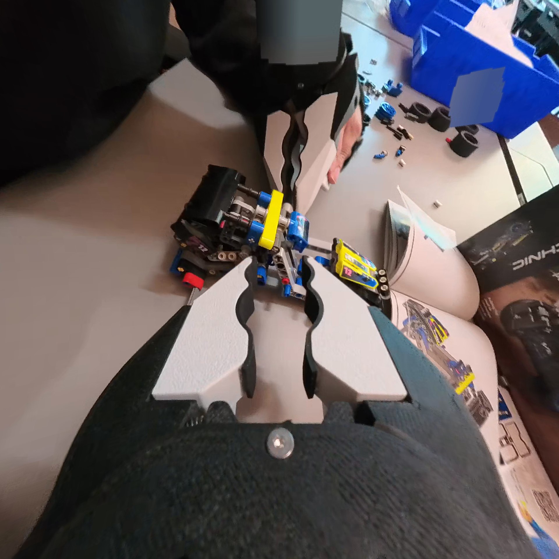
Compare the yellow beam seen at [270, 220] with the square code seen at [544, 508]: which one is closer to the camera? the yellow beam
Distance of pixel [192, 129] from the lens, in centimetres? 26.9 centimetres
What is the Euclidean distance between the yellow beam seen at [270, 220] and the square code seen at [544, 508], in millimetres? 301 millimetres
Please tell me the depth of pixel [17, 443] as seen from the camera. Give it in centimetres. 12.6 centimetres
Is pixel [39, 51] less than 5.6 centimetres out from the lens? no
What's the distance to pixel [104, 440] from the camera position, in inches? 2.1 inches
